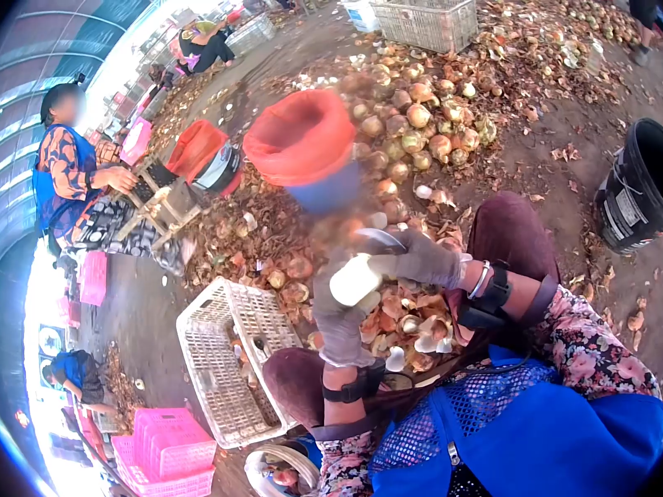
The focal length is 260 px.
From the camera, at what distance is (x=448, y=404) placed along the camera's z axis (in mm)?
244

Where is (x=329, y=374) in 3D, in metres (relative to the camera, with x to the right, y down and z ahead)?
(-0.004, 0.182, 0.336)

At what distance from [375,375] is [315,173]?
0.545 metres

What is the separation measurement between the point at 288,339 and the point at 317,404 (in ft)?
1.636

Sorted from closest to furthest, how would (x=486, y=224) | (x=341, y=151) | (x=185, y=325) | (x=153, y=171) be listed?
1. (x=486, y=224)
2. (x=341, y=151)
3. (x=153, y=171)
4. (x=185, y=325)

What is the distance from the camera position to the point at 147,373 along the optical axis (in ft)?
4.451

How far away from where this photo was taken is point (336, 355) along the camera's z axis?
1.082ft

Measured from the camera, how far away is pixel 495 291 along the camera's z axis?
28.6 cm

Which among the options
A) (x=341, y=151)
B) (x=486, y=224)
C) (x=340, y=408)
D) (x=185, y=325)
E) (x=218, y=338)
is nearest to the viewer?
(x=340, y=408)

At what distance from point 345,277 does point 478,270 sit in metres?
0.176

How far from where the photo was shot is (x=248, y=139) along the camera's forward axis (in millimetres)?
728

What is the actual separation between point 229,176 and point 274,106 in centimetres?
56.6

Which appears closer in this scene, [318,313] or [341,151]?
[318,313]

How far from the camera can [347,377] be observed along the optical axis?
33.8 centimetres

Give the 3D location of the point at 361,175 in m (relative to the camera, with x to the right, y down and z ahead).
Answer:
(0.104, -0.251, 0.851)

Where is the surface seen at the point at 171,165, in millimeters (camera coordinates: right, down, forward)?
(-808, -400, 1042)

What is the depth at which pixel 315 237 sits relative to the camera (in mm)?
949

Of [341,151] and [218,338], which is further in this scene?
[218,338]

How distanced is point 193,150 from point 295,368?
3.398ft

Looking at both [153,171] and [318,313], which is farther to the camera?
[153,171]

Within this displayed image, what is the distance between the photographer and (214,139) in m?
1.028

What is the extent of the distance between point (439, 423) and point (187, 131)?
1454 mm

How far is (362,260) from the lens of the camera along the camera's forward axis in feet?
1.100
